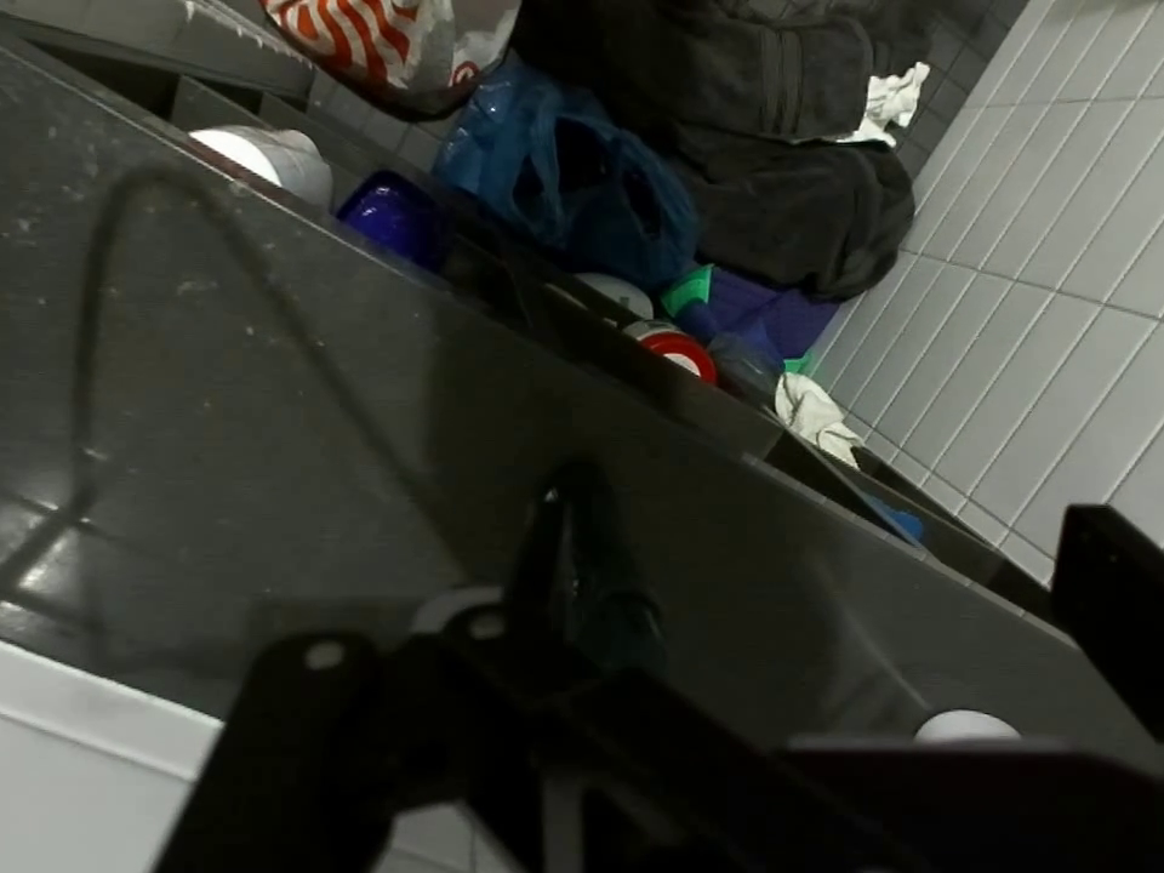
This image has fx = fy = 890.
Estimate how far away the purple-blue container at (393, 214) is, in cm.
58.3
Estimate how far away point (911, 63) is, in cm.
126.5
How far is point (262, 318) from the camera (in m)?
0.334
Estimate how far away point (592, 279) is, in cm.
108.5
